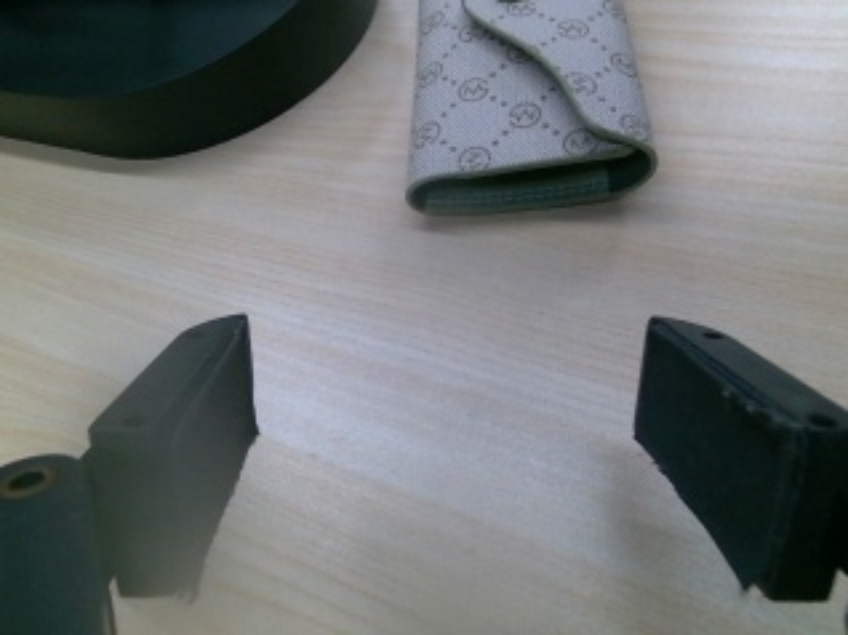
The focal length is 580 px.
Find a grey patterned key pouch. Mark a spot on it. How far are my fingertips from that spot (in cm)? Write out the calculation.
Where the fingertips would meet: at (439, 348), depth ≈ 11.2 cm
Grey patterned key pouch: at (529, 134), depth ≈ 15.2 cm
Forward = object depth − fingertip depth = 15.2 − 11.2 = 4.0 cm
Right of the fingertips ≈ 2.7 cm
Down from the fingertips ≈ -5.4 cm
Distance = √(forward² + right² + down²) = √(4.0² + 2.7² + (-5.4)²) = 7.2 cm
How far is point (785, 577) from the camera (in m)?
0.068
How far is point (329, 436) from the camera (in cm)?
14.5
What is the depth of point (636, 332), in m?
0.140
